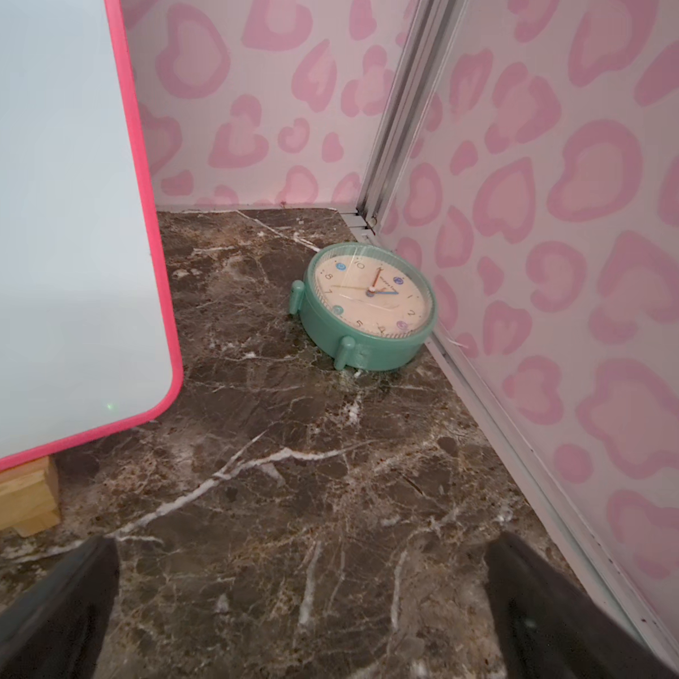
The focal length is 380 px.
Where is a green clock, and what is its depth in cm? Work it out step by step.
Position in the image: (362, 300)
Opposite edges: (320, 250), (410, 358)
Apparent size = sqrt((410 - 320)^2 + (358 - 250)^2) = 141 px
Real size: about 12.5 cm
Distance from the camera = focal length * real size / apparent size = 380 * 12.5 / 141 = 33.7 cm
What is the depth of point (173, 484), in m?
0.243
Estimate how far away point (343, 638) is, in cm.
21.0
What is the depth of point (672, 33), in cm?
25.4
